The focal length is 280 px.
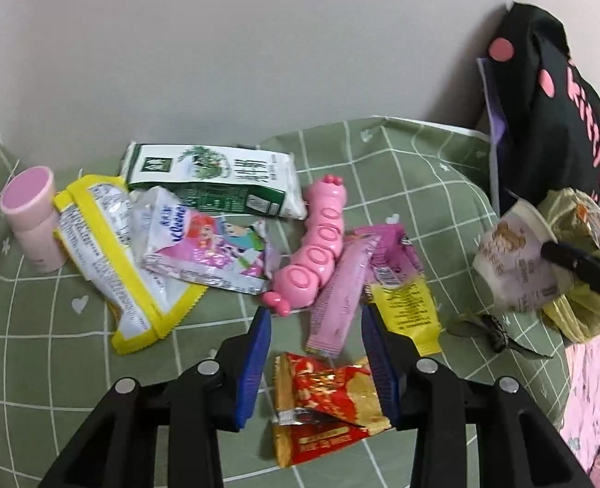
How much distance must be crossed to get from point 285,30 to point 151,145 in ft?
0.524

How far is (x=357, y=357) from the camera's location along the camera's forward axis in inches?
7.36

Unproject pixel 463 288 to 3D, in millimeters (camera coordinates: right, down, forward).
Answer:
(172, 46, 262)

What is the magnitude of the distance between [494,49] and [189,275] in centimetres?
41.8

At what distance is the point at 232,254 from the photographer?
0.622ft

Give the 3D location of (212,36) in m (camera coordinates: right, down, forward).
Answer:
(-0.076, -0.175, 0.184)

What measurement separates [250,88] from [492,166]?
0.305 m

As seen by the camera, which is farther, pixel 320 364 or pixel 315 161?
pixel 315 161

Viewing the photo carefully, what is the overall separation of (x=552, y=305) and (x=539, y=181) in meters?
0.179

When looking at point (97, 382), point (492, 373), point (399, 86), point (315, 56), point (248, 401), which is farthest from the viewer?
point (399, 86)

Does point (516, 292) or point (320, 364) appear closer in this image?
point (320, 364)

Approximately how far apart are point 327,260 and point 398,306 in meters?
0.066

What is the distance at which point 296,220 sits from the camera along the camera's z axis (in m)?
0.258

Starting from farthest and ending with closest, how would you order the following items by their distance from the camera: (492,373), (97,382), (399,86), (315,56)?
(399,86) > (315,56) > (492,373) > (97,382)

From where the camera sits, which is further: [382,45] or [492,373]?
[382,45]

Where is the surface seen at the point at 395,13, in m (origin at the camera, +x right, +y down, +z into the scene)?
(0.094, -0.236, 0.206)

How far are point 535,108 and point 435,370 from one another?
37.5 cm

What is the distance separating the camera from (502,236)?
216 mm

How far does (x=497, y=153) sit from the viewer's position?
0.946 feet

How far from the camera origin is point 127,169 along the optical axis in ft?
0.670

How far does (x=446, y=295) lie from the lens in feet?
0.820

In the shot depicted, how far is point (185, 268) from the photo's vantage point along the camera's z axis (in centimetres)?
17.1

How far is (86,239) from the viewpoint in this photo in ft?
0.462
